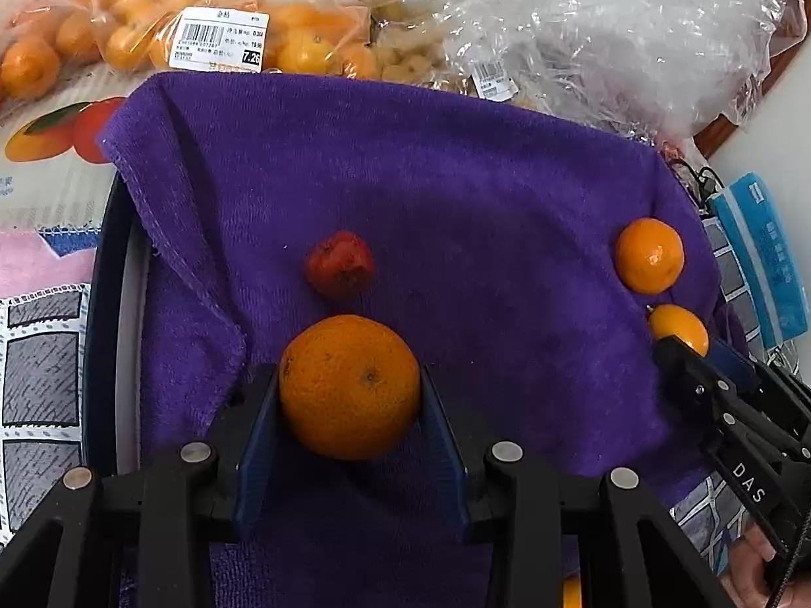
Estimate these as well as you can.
A gripper closing on the round orange fruit at (347, 375) needs an opening of about 4 centimeters.
Measured point to point, the purple towel at (489, 215) and the round orange fruit at (347, 375) are 12 centimeters apart.
The purple towel lies at roughly 19 centimeters from the camera.
